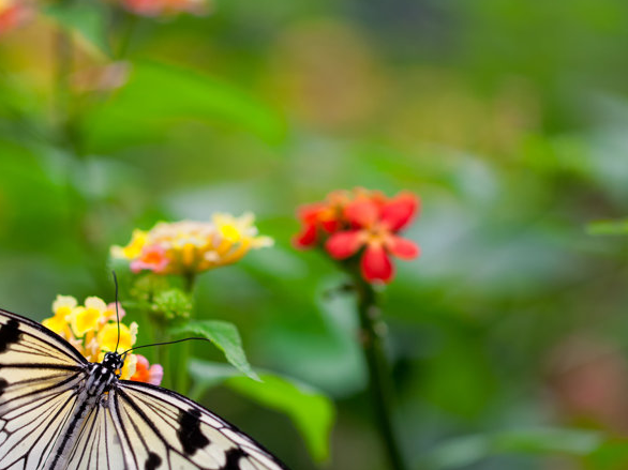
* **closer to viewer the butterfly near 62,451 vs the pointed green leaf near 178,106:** the butterfly
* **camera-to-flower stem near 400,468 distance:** 38.2 cm
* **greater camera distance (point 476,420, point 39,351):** point 476,420
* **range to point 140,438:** 31.2 cm
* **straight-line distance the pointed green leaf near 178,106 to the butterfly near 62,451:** 17.8 cm
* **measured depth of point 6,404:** 31.7 cm
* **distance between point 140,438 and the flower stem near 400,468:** 9.4 cm
